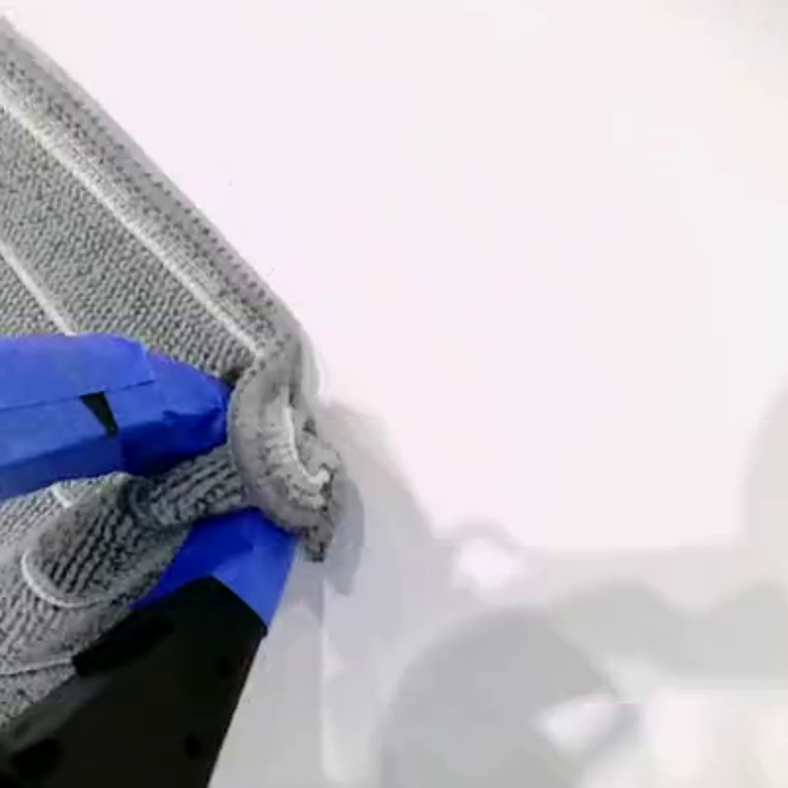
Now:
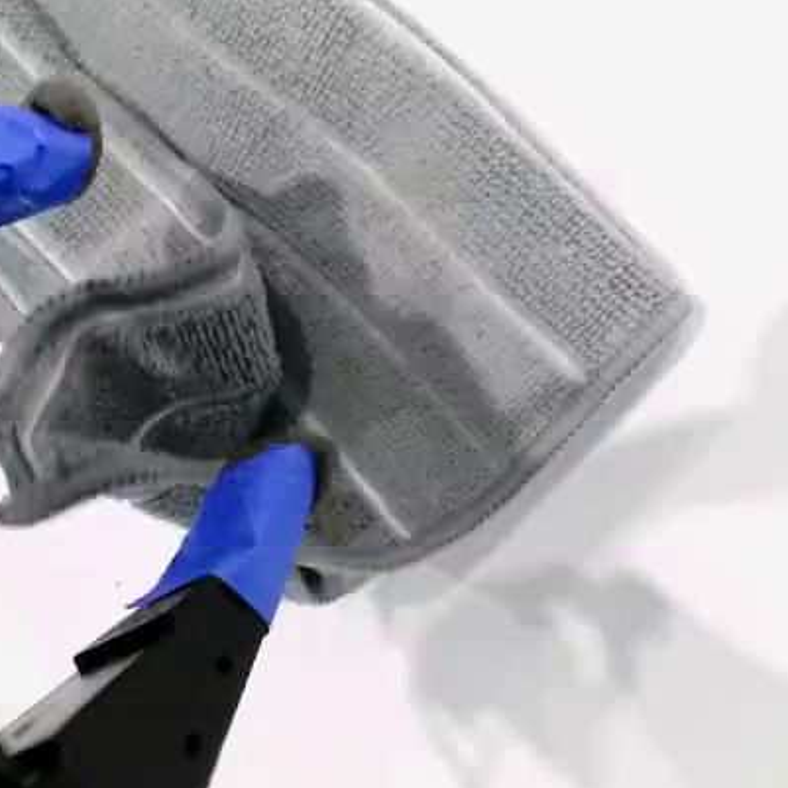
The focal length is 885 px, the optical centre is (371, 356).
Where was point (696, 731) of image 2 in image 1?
out of view
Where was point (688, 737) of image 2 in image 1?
out of view
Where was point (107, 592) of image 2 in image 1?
out of view
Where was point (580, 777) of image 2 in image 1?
out of view
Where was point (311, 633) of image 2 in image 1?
out of view
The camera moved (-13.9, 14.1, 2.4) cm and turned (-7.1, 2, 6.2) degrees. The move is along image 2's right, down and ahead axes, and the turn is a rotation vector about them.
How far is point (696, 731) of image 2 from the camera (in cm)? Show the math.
Match in image 1: out of view, so can't triangulate
Depth by eye ≈ 20.6 cm
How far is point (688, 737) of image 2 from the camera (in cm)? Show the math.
Match in image 1: out of view, so can't triangulate
Depth by eye ≈ 20.7 cm
